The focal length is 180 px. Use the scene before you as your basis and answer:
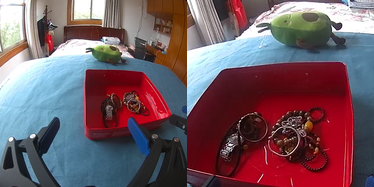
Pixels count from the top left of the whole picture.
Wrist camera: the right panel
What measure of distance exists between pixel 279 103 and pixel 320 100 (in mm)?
78

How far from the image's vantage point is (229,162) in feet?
0.854

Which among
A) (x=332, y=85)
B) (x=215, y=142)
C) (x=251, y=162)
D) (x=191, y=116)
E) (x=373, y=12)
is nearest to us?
(x=251, y=162)

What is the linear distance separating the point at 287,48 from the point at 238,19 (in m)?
1.940

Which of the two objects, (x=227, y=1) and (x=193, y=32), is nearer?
(x=193, y=32)

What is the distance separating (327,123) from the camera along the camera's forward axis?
0.937 feet

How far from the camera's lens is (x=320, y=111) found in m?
0.307

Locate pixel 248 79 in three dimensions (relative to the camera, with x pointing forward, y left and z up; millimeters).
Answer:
(370, 66, 29)

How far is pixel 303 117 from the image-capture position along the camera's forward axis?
299 mm

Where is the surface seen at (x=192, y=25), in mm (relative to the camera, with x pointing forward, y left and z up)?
(1796, 1004, 817)

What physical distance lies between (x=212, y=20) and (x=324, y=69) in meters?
1.990

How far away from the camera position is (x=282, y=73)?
346 mm

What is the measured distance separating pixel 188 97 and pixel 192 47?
64.67 inches

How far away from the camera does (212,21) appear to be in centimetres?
188.8

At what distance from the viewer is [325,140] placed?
10.17 inches

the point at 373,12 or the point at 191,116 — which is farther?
the point at 373,12

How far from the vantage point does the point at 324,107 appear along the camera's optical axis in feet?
1.036

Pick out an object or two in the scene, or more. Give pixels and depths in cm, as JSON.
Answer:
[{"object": "metal watch", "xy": [228, 149], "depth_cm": 26.6}]
